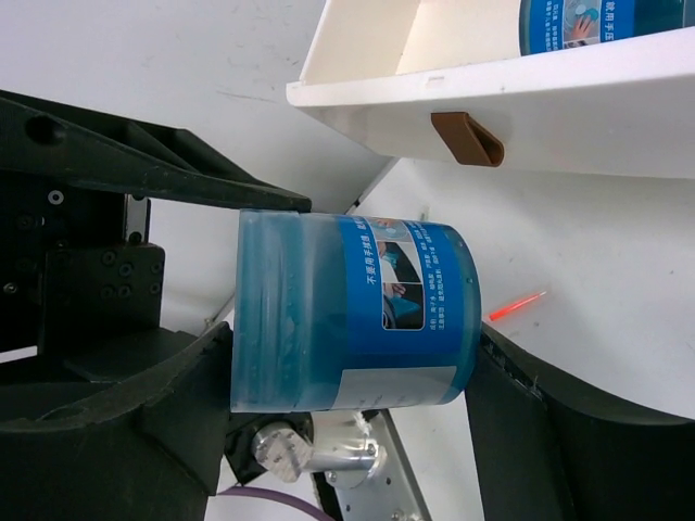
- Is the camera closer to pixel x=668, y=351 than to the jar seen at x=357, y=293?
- No.
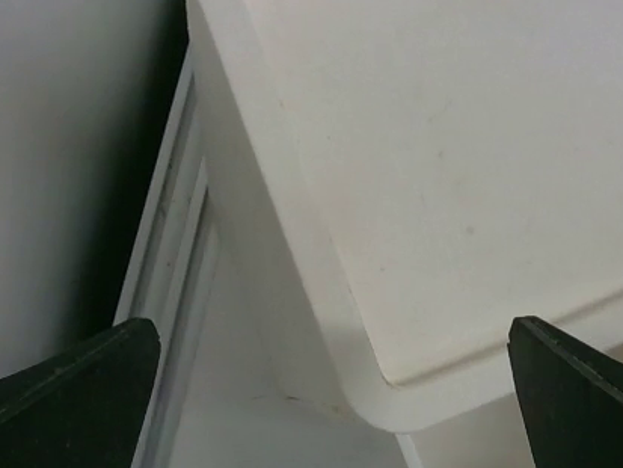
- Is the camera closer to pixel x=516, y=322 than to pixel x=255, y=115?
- Yes.
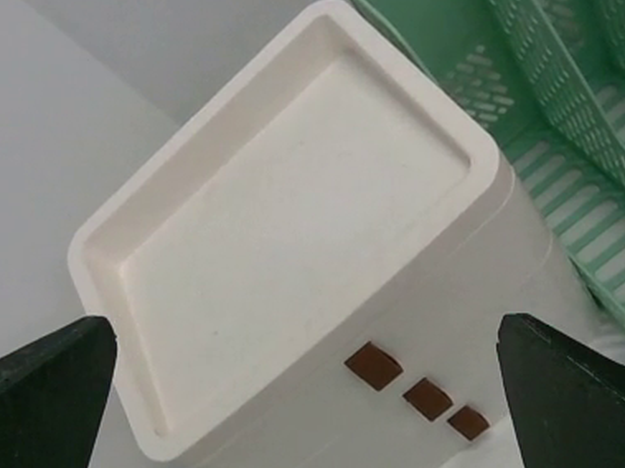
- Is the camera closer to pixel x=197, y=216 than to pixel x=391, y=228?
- No.
